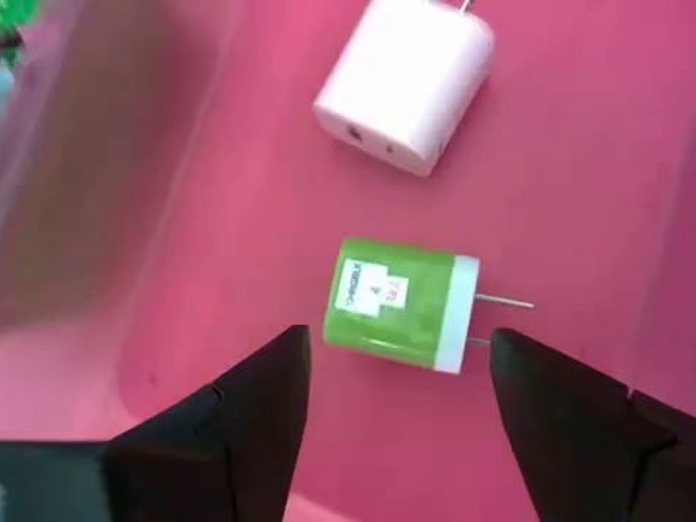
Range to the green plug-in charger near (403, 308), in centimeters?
12.4 cm or so.
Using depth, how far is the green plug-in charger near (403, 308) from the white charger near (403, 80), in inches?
Looks like 2.7 in.
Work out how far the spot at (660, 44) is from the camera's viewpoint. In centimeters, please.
It's about 15.5 cm away.
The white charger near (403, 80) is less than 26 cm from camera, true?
yes
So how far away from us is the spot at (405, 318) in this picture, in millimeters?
124 mm or so.
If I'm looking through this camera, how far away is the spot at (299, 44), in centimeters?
Roughly 18.3 cm.
